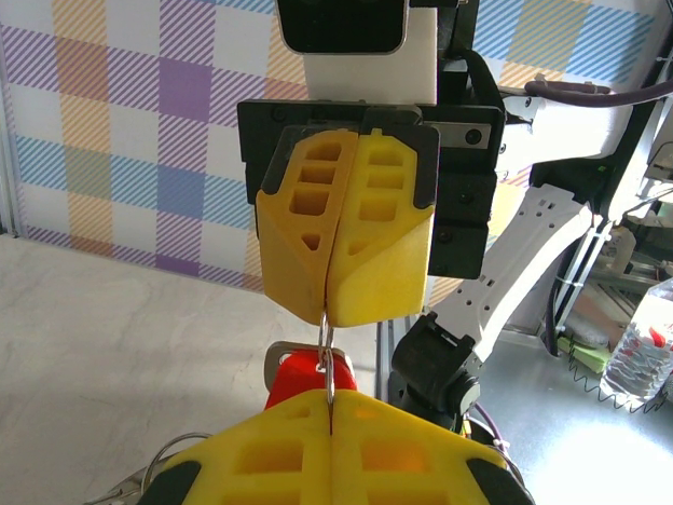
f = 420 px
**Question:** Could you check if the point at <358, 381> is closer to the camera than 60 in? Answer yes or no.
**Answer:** Yes.

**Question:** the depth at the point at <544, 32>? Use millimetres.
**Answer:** Somewhere near 605 mm.

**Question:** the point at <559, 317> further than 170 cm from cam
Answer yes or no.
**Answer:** No.

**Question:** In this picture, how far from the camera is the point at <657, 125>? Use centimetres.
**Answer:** 40.6 cm or so.

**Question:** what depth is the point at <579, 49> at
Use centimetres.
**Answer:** Depth: 60.9 cm.

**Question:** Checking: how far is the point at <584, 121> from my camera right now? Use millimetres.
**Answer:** 357 mm.

